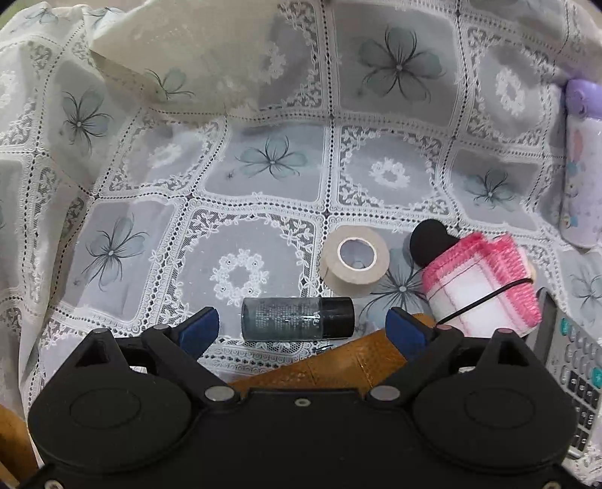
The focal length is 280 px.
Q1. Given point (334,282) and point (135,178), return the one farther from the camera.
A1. point (135,178)

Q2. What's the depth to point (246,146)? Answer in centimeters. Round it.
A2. 29

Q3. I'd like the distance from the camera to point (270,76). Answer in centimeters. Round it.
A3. 23

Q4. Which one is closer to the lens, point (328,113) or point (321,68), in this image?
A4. point (321,68)

